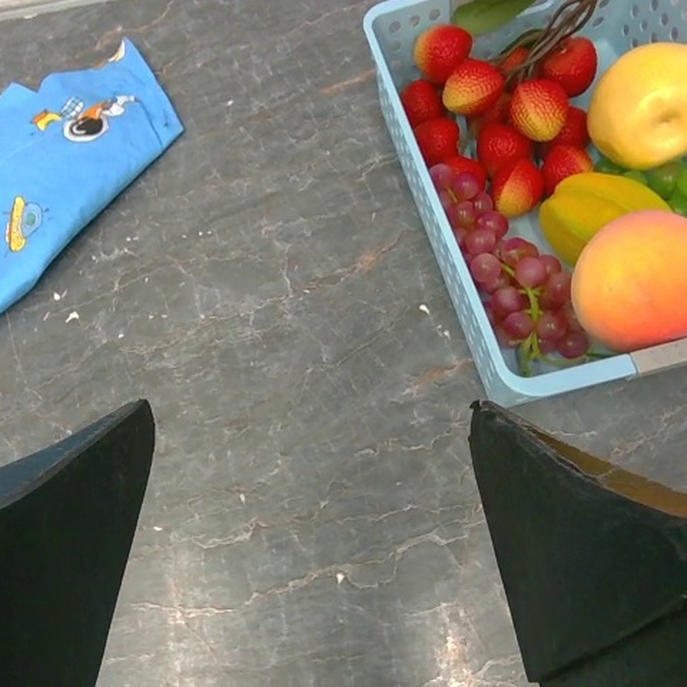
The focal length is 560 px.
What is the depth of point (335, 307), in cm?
40.3
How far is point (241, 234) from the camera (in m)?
0.436
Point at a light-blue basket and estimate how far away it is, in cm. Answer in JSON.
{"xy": [623, 25], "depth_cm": 42.1}
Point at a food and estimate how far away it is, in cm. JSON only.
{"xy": [657, 103], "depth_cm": 32.3}
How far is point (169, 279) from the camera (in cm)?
43.1
